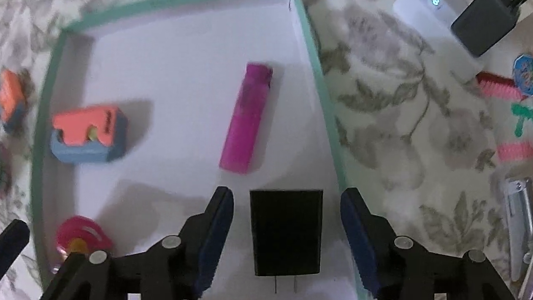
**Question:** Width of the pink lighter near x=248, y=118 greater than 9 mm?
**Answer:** Yes

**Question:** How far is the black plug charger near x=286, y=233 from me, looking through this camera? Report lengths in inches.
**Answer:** 5.3 in from the camera.

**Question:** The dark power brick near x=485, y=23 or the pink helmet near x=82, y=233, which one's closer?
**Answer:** Looks like the pink helmet.

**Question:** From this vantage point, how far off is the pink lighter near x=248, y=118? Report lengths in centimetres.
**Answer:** Depth: 17.5 cm.

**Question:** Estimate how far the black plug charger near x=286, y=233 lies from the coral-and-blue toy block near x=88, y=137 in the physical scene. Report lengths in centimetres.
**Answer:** That's roughly 15.3 cm.

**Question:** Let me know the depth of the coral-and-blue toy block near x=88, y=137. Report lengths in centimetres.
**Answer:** Roughly 15.0 cm.

